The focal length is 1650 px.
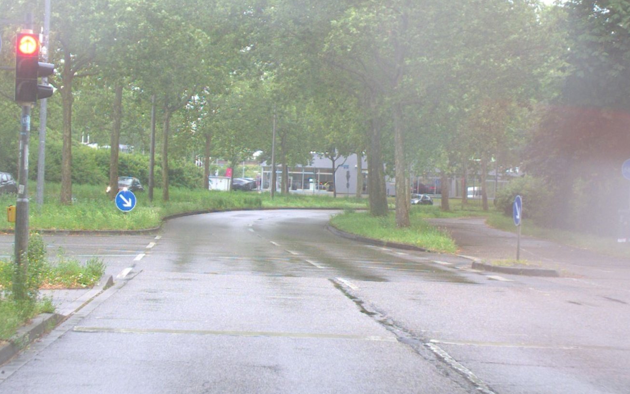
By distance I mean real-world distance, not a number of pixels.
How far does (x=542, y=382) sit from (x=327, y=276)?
1370 centimetres

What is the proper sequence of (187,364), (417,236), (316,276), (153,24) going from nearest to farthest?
(187,364) → (316,276) → (417,236) → (153,24)

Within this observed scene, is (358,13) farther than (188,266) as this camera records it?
Yes

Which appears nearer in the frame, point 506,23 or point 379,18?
point 379,18

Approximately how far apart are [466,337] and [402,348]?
1.90 m

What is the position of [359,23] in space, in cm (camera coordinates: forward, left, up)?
(4986, -134, 521)

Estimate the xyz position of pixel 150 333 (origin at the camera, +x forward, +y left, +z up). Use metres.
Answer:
(16.26, 1.62, -1.34)

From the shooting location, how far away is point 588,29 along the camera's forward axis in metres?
55.9

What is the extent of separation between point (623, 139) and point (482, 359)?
41.4 m

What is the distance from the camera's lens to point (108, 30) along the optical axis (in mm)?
50696

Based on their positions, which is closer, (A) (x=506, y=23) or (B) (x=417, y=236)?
(B) (x=417, y=236)

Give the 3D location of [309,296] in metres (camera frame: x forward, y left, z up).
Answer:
(22.20, 0.08, -1.33)

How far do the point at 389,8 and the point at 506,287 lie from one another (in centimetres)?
2477

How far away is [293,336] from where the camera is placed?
16326 mm

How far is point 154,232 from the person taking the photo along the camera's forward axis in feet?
145

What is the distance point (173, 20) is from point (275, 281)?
3113cm

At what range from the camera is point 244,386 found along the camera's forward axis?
12.4 meters

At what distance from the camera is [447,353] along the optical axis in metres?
15.5

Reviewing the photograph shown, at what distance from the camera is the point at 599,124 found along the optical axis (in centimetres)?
5901

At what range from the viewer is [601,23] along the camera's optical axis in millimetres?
55447

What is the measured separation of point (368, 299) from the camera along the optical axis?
896 inches

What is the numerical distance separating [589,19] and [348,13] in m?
8.99

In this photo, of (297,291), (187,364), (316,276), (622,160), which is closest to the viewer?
(187,364)
